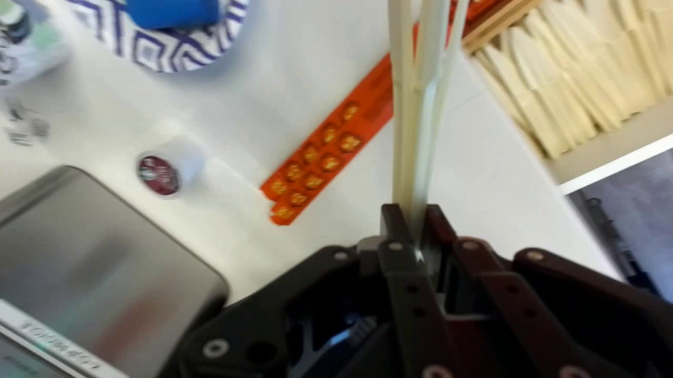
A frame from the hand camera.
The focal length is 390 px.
Q1. how far is the surface at (72, 250) from the red packets at pixel (331, 149) in real life
A1. 26 centimetres

Q2. The red packets at pixel (331, 149) — depth?
A2. 33 centimetres

Q3. For this image, determine the depth of the surface at (601, 154).
A3. 37 centimetres

Q4. How far away does the surface at (546, 96) sit from the point where this was shot?
A4. 37 centimetres

Q5. Give me the direct distance from the surface at (255, 251) to the surface at (488, 185).
A5. 25 centimetres

Q6. From where this photo was taken, how far away is the surface at (312, 178)?
A6. 35 centimetres

Q7. Does the surface at (255, 251) sit beyond the 84 centimetres mark from the camera?
A7. no

